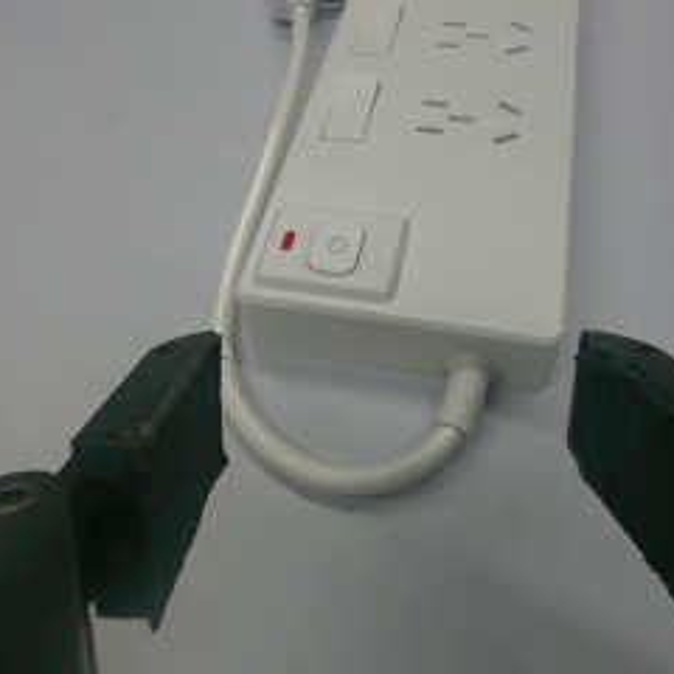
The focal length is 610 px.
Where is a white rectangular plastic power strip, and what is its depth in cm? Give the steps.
Pixel: (405, 268)
Opposite edges: (275, 182), (567, 194)
Apparent size = √((567 − 275)² + (194 − 182)²) = 292 px
Physical size ≈ 8.5 cm
Depth = focal length × physical size / apparent size = 610 × 8.5 / 292 = 17.8 cm
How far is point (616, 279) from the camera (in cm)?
18.5
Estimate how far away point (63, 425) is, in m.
0.17
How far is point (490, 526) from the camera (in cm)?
15.0
